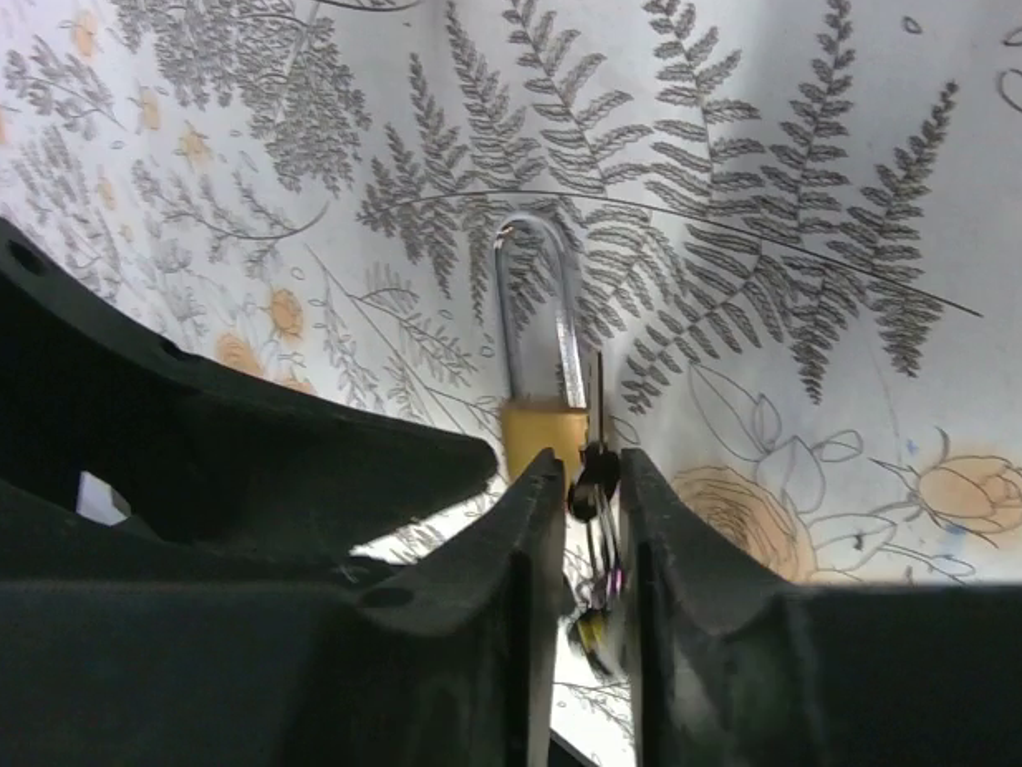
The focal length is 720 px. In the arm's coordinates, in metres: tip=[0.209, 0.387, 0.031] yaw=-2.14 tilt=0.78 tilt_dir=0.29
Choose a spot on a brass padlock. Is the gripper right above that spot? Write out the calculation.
Brass padlock: pixel (542, 419)
Going straight down, the gripper lands at: (657, 421)
Gap right in the image ≈ -0.026 m
Gap up in the image ≈ -0.002 m
Image right, in the arm's axes = (cos(yaw), sin(yaw)) = (cos(-2.14), sin(-2.14)) = (-0.539, -0.842)
Image up, in the arm's axes = (-sin(yaw), cos(yaw)) = (0.842, -0.539)
Move = gap right * image right + gap up * image up = -0.026 * (-0.539, -0.842) + (-0.002) * (0.842, -0.539) = (0.012, 0.023) m
Target = tip + move = (0.209, 0.387) + (0.012, 0.023) = (0.221, 0.410) m
Distance to move = sqrt(0.012^2 + 0.023^2) = 0.026 m
Lined up (within 0.02 m)? 0.026 >= 0.02, so no
